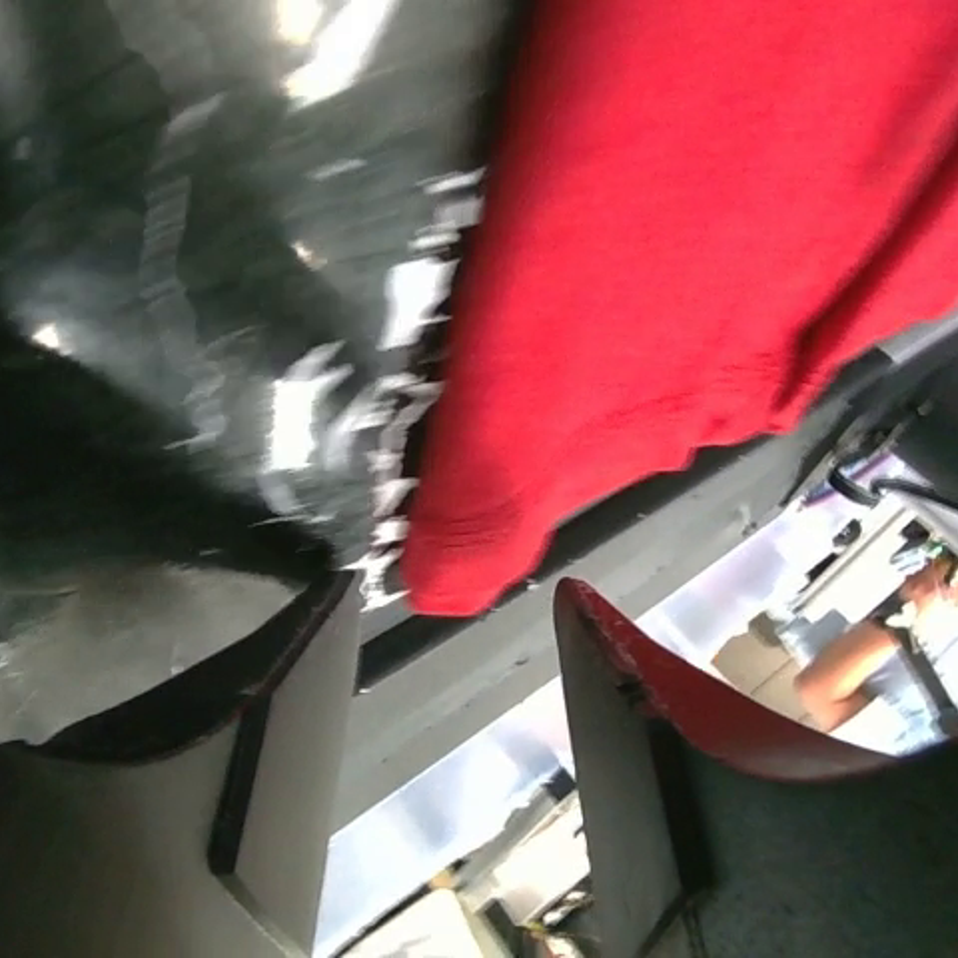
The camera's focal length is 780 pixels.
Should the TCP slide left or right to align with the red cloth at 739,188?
Right.

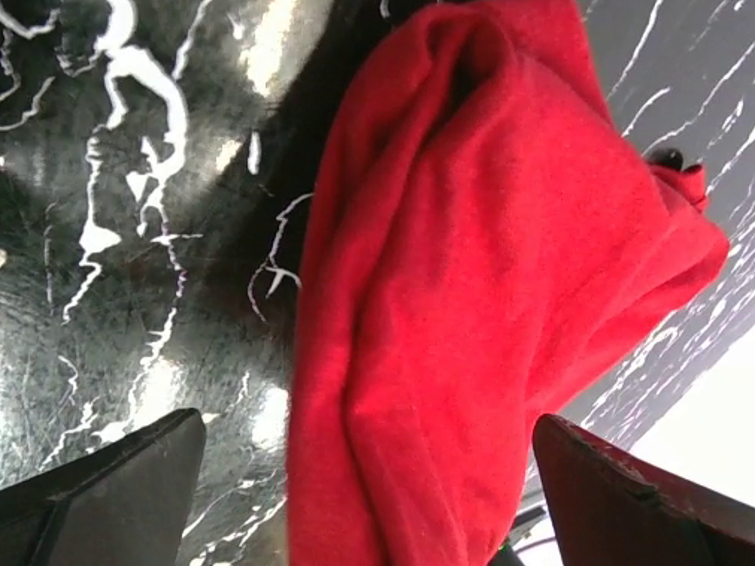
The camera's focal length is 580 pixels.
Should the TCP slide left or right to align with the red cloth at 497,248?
Right.

